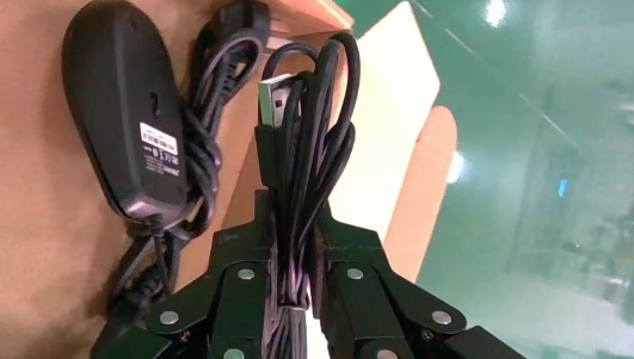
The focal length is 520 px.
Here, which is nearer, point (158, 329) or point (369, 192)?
point (158, 329)

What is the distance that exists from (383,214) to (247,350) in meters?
0.359

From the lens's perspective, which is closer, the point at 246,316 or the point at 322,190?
the point at 246,316

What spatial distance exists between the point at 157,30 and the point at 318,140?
15.6 centimetres

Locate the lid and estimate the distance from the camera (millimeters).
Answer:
[385,116], 426 millimeters

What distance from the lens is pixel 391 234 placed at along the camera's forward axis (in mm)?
452

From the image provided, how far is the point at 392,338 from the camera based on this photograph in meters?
0.094

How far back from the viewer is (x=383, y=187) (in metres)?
0.436

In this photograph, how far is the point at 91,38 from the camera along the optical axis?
0.217m

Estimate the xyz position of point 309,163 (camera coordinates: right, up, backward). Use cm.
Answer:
(-0.2, 0.4, -13.7)

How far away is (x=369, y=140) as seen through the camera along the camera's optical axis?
0.413 m

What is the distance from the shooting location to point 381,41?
41.1cm

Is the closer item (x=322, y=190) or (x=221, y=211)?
(x=322, y=190)

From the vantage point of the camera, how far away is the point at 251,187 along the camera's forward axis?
0.314 m

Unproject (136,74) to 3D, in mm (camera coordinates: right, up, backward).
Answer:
(-79, 46, -223)

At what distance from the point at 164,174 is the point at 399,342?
162 millimetres

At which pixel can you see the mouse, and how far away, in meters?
(124,110), 0.208 meters

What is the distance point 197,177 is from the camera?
287 mm

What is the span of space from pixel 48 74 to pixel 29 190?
5.5cm
